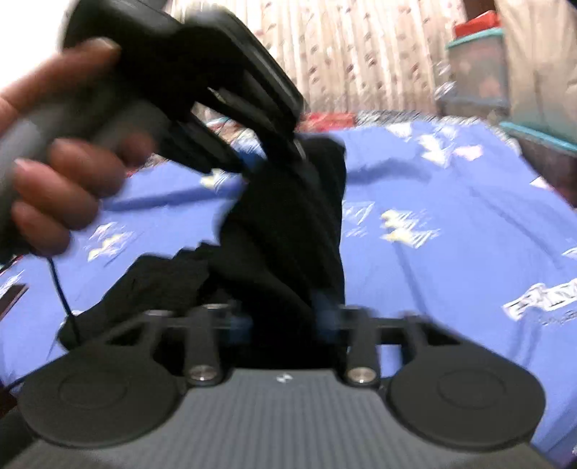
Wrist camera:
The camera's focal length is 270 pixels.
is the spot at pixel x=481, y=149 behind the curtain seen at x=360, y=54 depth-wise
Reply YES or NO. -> NO.
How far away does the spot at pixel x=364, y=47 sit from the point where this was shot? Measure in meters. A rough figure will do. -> About 1.08 m.
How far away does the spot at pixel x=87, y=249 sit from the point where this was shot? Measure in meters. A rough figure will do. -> It's 0.54 m away.
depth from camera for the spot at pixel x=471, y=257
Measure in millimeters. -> About 311 mm.
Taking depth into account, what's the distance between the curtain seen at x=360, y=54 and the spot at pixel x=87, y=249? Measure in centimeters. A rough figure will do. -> About 140 cm apart.
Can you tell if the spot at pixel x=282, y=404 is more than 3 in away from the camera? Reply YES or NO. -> NO.
